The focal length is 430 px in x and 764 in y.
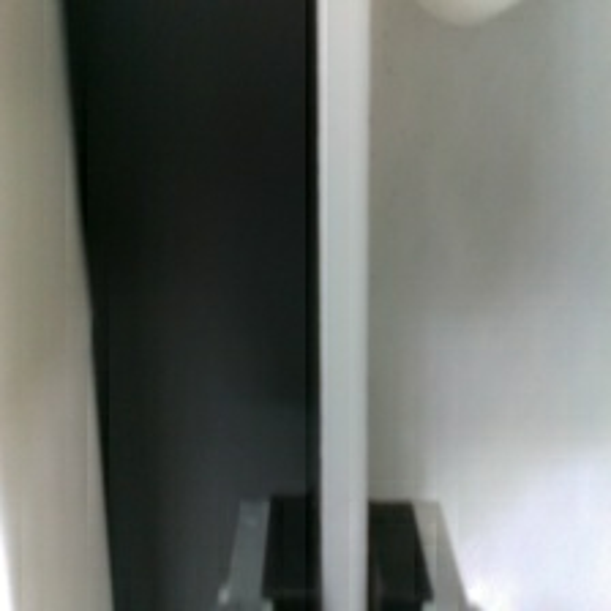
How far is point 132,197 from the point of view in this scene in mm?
109

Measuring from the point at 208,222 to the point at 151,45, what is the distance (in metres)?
0.027

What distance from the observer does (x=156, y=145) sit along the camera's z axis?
0.107 meters

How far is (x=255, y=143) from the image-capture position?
0.104 meters

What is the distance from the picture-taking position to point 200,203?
0.107m

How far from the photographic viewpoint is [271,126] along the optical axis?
10.3cm

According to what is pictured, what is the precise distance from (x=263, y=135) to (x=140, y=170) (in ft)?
0.104

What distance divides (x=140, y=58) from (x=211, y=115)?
1.9 cm

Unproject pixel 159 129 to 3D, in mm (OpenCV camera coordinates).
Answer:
(-37, -24, 106)

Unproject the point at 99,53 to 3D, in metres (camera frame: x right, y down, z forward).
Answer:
(-0.051, -0.034, 0.106)

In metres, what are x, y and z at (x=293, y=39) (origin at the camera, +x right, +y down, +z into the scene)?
(-0.004, -0.034, 0.101)

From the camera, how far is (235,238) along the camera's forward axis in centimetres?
10.8

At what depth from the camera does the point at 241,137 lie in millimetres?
104

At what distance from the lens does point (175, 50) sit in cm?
10.3

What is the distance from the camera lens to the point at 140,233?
0.362 ft

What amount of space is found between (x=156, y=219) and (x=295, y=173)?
36 millimetres
